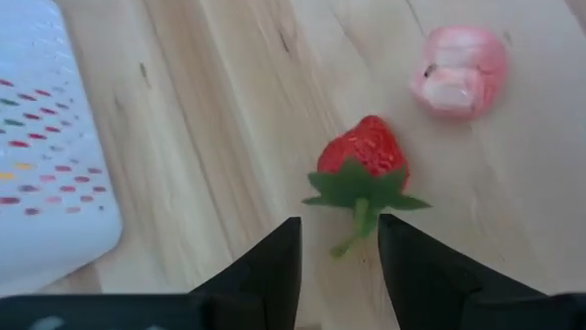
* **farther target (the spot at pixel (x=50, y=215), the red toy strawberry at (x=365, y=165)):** spot at pixel (x=50, y=215)
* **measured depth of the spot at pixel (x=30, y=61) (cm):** 17.6
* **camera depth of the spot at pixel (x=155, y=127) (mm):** 186
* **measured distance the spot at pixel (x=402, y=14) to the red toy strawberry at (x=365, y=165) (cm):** 6.5
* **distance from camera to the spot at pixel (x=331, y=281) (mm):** 138
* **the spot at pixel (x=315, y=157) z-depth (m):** 0.144
